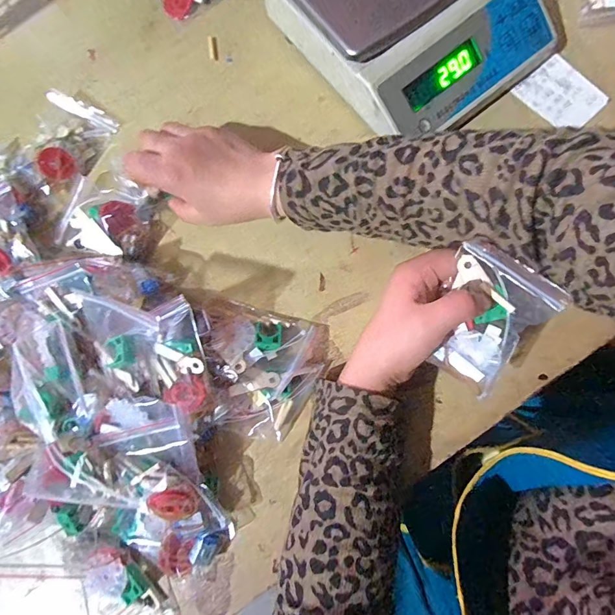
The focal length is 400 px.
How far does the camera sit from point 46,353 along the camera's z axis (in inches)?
13.11

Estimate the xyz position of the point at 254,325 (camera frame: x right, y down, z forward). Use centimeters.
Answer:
(-5.0, 1.7, 37.3)

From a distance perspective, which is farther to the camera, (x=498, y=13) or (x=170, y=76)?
(x=170, y=76)

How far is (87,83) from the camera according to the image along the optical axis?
45.5 cm

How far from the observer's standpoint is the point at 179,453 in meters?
0.333

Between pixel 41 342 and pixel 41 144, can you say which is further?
pixel 41 144

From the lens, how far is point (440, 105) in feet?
1.232

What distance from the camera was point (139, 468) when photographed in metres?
0.331

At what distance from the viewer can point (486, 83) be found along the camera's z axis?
1.246ft

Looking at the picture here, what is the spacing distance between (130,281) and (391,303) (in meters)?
0.240

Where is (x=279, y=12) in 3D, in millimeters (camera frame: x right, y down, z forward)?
(-28, -304, 409)

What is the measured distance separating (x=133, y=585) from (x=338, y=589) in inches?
7.47

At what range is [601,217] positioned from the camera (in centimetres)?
21.9

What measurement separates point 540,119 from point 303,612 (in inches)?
18.93

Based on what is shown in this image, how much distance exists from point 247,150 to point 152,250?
0.143 m

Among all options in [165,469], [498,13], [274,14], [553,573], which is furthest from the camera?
[274,14]

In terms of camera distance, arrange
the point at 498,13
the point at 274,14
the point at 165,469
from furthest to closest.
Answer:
the point at 274,14, the point at 498,13, the point at 165,469

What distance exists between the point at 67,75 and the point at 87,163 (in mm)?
121

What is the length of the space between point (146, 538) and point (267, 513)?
10.5 centimetres

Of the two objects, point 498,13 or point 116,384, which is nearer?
point 116,384

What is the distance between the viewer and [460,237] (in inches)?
11.35

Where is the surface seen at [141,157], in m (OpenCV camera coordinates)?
(-0.147, -0.132, 0.351)

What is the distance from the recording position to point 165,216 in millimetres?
413
